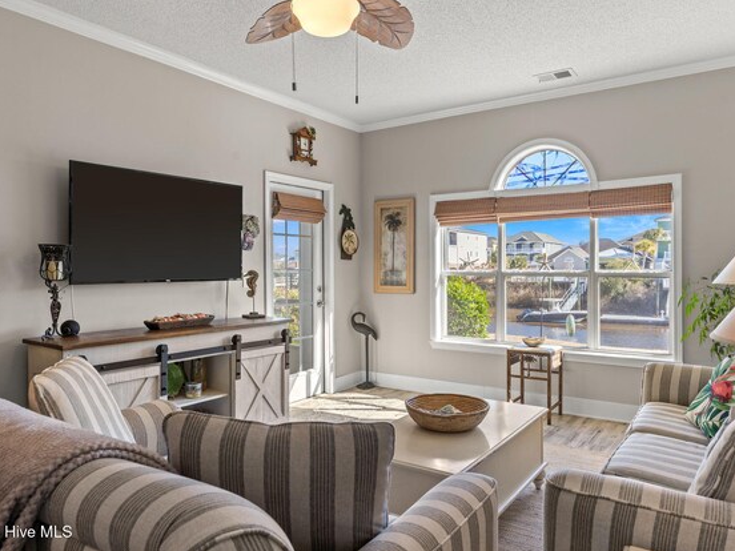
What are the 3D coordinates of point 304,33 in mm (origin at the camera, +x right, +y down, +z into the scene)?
(-412, -1578, 3436)

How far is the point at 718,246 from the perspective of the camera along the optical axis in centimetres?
388

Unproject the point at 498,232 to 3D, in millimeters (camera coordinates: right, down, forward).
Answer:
(1238, -408, 4938)

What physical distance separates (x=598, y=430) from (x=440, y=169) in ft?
8.99

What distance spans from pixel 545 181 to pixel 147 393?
3.62 m

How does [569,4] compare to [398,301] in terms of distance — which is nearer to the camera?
[569,4]

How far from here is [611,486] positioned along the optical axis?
1425mm

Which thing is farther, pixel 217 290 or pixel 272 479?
pixel 217 290

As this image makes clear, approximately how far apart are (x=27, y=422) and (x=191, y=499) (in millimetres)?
506

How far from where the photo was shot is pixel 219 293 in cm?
425

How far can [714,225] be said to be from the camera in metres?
3.89

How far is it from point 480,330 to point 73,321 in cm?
344

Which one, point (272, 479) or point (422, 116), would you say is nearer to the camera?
point (272, 479)

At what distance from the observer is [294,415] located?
14.6 feet

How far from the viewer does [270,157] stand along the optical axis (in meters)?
4.68

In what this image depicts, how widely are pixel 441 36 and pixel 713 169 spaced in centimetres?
228

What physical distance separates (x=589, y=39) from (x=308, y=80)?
213 cm

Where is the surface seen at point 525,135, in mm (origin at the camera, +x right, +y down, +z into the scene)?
(1422, -1264, 4705)

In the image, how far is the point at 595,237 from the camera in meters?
4.45

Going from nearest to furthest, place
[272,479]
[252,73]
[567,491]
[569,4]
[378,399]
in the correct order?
1. [272,479]
2. [567,491]
3. [569,4]
4. [252,73]
5. [378,399]

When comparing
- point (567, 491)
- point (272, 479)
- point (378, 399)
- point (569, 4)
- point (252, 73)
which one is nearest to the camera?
point (272, 479)

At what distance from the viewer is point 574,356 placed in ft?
14.7

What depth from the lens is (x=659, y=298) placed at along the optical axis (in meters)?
4.18
